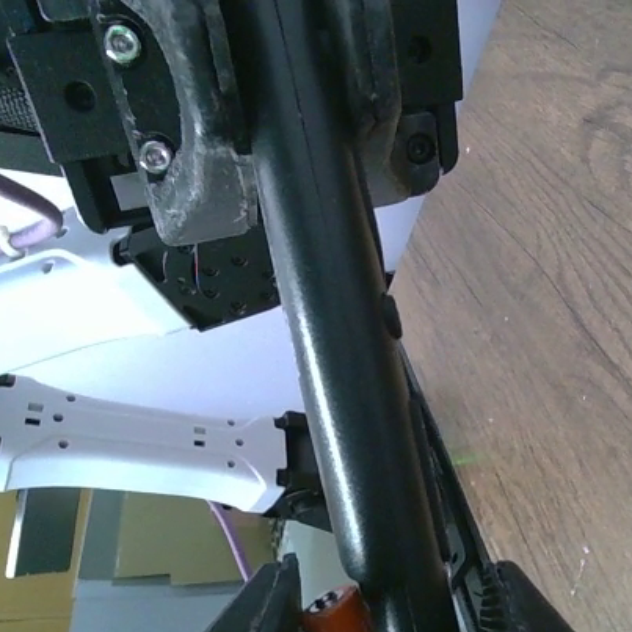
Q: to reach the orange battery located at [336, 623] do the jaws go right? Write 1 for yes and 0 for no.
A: 0
